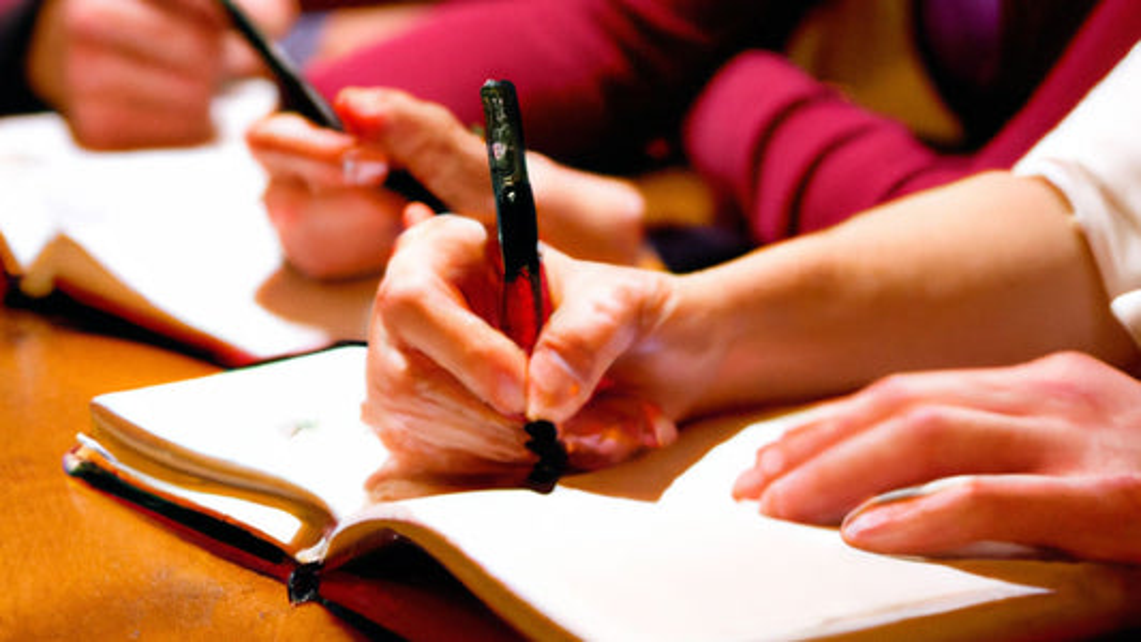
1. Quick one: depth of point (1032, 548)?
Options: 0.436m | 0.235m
0.436m
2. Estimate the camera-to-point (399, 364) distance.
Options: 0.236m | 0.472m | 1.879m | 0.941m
0.472m
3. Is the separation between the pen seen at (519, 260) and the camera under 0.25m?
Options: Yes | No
No
